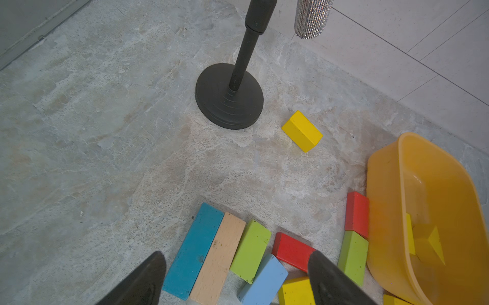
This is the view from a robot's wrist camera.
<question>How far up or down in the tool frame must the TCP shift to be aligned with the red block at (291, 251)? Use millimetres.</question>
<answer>down: 101 mm</answer>
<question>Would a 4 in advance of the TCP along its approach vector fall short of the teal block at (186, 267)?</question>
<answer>no</answer>
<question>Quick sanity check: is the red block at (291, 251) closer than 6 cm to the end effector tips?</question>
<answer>no</answer>
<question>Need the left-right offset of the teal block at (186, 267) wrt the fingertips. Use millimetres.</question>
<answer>left: 53 mm</answer>
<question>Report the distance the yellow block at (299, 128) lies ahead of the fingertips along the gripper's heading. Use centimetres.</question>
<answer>19.2 cm</answer>
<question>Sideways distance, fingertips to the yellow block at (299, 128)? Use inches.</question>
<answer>right: 3.7 in</answer>
